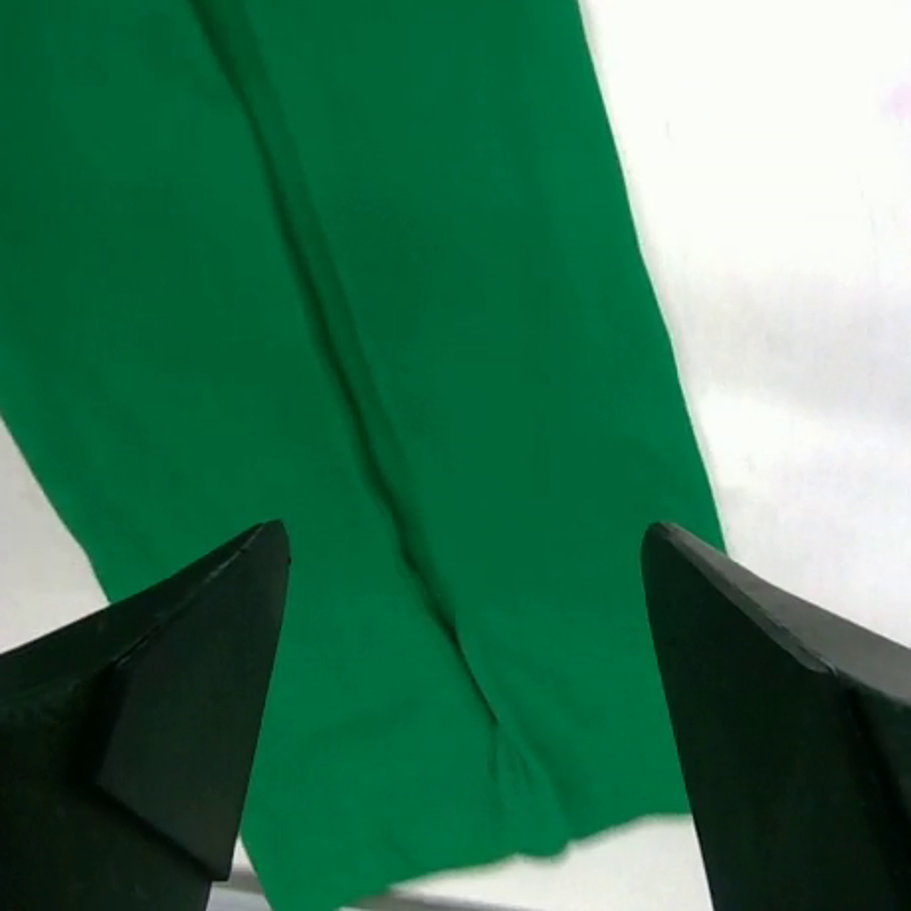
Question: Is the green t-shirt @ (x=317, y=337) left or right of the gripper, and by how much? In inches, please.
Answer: Left 2.0 inches.

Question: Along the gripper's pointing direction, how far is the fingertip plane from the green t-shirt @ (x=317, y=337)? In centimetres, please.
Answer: 11.6 centimetres.

